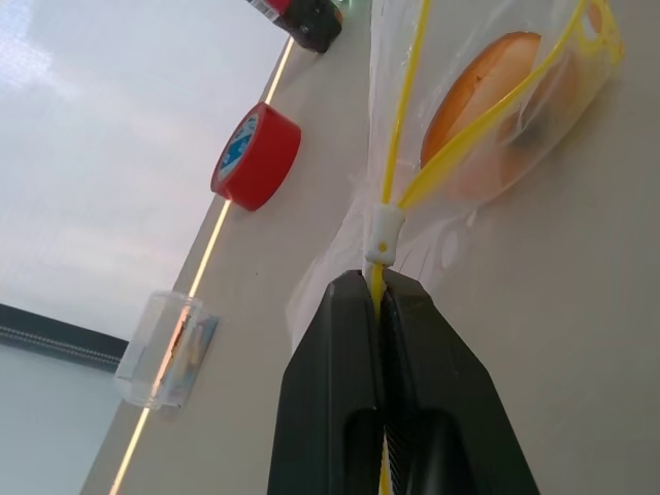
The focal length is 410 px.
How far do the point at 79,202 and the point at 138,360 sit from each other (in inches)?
16.48

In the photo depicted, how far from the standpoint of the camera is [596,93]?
160mm

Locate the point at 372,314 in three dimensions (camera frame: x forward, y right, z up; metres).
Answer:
(0.074, 0.008, -0.012)

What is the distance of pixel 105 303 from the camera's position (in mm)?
716

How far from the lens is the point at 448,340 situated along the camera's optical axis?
0.226ft

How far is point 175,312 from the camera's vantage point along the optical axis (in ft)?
1.280

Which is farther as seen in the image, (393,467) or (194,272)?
(194,272)

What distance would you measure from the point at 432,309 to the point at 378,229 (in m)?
0.022

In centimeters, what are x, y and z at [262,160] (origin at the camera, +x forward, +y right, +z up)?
(40.2, -6.7, 8.8)

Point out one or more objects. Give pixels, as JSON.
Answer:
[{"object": "clear plastic bag", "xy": [486, 124]}]

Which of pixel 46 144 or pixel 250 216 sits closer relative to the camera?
pixel 250 216

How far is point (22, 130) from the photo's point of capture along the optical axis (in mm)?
638

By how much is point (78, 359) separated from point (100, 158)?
344 mm

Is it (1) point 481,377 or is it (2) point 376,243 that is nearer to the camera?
(1) point 481,377

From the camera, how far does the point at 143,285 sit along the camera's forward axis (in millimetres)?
741

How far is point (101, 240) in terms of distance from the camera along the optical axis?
70.3 centimetres

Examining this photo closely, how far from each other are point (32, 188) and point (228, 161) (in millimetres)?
409

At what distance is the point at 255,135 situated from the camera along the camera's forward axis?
1.320 ft
